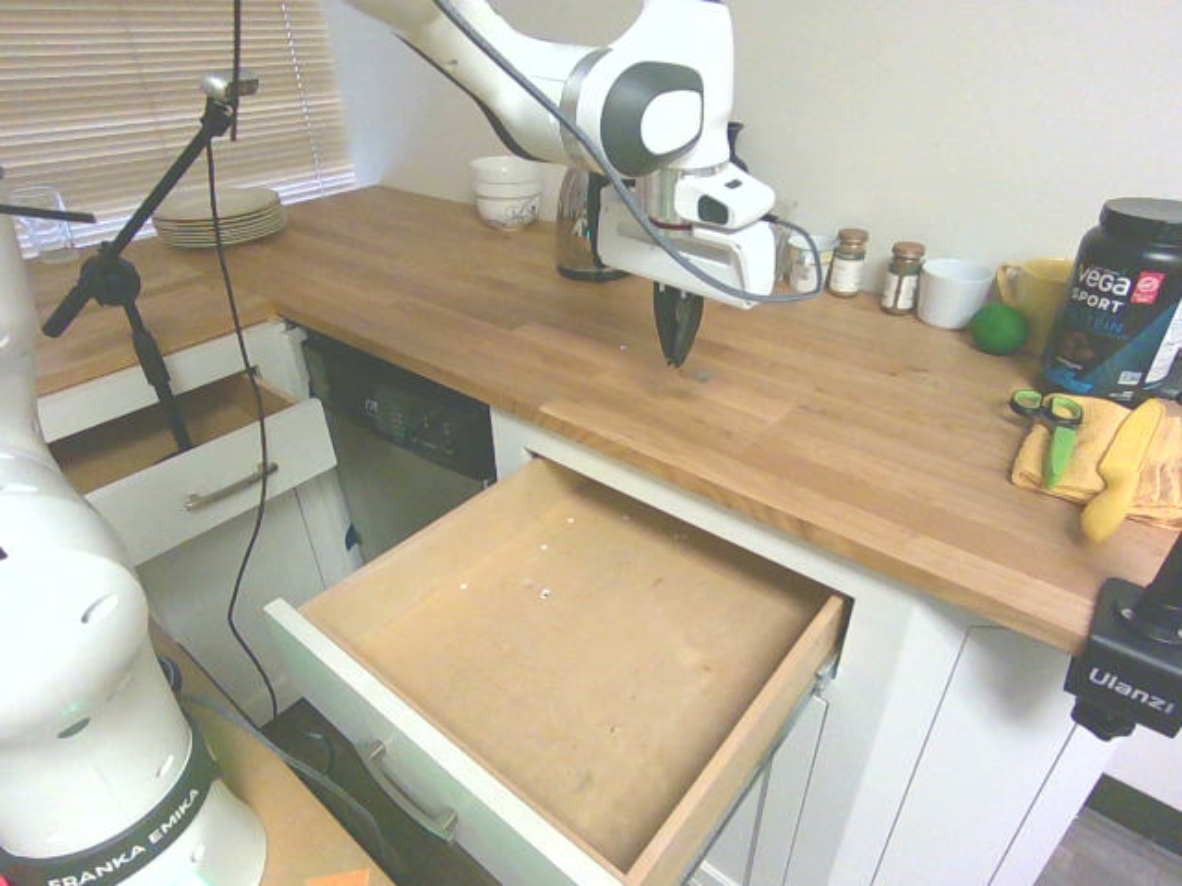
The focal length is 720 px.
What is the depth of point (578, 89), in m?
0.56
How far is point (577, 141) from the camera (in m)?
0.58
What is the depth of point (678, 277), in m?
0.72
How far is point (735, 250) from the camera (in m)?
0.66
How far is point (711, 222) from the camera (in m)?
0.65
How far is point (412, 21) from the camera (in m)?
0.43
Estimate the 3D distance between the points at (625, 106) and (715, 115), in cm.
11.8
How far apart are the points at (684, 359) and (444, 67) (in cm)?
37.2
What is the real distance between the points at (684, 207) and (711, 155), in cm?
4.9
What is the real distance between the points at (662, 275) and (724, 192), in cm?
12.1
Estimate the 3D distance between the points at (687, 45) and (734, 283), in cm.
20.5
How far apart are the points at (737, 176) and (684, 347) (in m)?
0.18
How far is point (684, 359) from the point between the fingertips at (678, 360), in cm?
1.3
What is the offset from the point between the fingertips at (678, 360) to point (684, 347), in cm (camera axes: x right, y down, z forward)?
0.3, -1.1, -2.6
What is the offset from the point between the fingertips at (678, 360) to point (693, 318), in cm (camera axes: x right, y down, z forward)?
1.0, -3.9, -4.5
